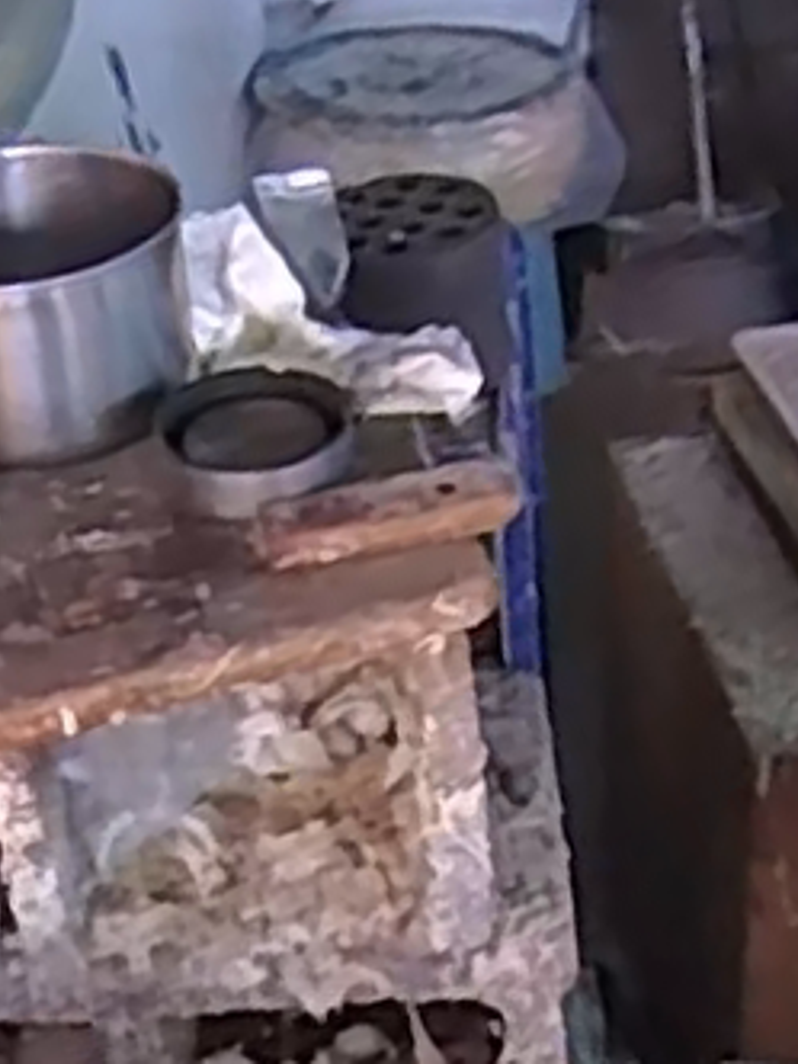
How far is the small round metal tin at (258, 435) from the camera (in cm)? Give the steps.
Opposite edges: (157, 430), (357, 430)
Real size ≈ 7.7 cm
Size in the image = 357 - 157 = 200 px
Focal length ≈ 1850 px
Depth = focal length × real size / size in the image = 1850 × 7.7 / 200 = 71.2 cm
